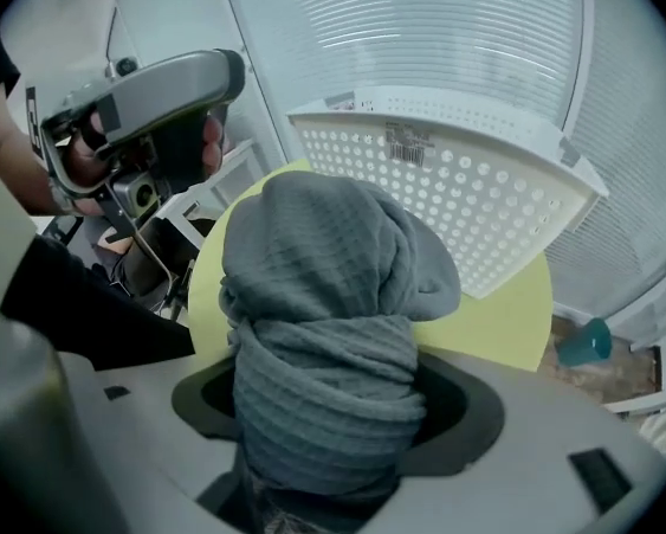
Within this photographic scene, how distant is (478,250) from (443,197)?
75 mm

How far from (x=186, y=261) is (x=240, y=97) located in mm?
907

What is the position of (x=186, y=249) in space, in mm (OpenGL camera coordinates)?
(-820, 86, -828)

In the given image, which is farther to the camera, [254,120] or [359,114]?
[254,120]

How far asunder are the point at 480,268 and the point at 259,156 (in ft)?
3.704

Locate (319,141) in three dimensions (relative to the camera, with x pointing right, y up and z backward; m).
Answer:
(-0.016, 0.157, -0.193)

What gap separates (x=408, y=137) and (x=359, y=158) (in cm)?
6.7

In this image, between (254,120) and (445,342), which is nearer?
(445,342)

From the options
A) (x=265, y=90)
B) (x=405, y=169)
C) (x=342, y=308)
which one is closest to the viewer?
(x=342, y=308)

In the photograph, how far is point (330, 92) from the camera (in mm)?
480

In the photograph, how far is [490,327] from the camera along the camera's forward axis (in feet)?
0.657

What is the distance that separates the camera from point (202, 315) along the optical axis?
294 mm

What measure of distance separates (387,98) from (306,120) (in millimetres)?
248

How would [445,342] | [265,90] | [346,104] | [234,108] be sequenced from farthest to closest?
[234,108] → [265,90] → [346,104] → [445,342]

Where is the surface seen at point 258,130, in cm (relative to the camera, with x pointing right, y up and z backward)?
(-38.6, 69.5, -73.0)

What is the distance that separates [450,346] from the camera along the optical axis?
0.676 ft

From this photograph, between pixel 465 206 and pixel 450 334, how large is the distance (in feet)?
0.558

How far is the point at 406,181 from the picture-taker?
166 mm

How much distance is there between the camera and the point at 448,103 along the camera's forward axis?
0.212m

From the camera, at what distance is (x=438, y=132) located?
103mm

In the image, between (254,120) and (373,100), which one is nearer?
(373,100)

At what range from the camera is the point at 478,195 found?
0.402 ft

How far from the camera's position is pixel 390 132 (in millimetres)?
130
